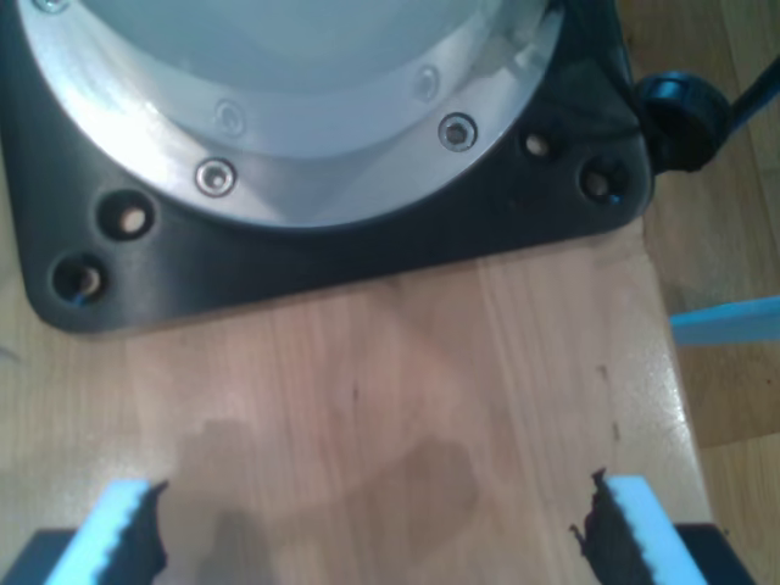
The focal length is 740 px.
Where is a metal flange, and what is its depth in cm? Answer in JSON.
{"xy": [306, 99], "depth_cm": 10.2}
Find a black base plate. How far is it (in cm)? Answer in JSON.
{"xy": [367, 256], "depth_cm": 15.9}
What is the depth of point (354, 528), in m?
0.170
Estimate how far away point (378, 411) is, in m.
0.173
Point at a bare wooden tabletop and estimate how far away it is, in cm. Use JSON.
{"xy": [402, 367], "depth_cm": 17.4}
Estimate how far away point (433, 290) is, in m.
0.176
